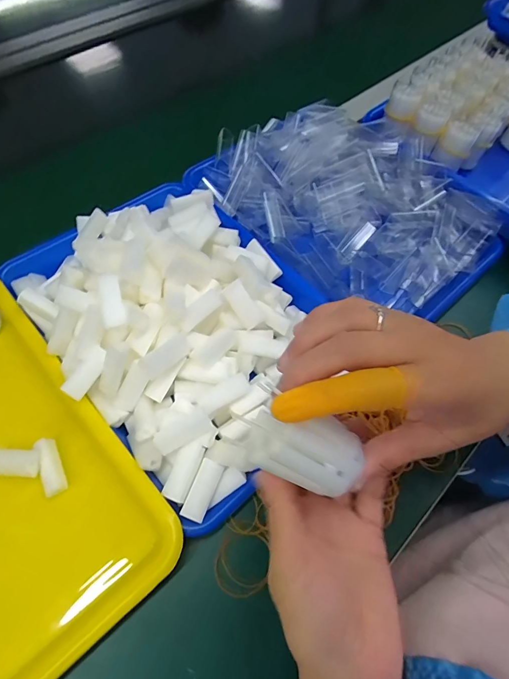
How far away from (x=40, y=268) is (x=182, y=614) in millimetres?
355

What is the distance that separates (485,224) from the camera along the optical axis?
0.46 meters

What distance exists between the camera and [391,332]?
188mm

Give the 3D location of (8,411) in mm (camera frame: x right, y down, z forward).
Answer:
(-222, 65, 325)

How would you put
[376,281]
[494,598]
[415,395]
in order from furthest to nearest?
1. [376,281]
2. [494,598]
3. [415,395]

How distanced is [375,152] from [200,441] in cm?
40.3

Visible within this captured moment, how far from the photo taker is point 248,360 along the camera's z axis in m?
0.34

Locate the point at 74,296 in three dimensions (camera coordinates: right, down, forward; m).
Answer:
(-0.152, -0.036, 0.312)

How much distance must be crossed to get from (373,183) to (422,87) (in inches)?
6.04

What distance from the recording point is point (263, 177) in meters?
0.47

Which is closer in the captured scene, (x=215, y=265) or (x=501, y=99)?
(x=215, y=265)

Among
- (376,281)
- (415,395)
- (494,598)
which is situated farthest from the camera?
(376,281)

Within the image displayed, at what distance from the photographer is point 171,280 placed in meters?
0.34

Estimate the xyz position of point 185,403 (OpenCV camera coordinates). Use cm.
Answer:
(-6.0, 5.6, 31.8)

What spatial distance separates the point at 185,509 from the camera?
271 mm

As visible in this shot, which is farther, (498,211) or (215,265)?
(498,211)

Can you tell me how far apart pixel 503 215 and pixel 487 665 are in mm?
447

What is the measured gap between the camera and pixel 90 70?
212.2 cm

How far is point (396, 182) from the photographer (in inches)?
18.30

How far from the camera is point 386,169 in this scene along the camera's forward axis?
1.524ft

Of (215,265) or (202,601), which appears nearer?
(202,601)

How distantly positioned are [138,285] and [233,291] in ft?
0.28

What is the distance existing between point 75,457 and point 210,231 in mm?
262
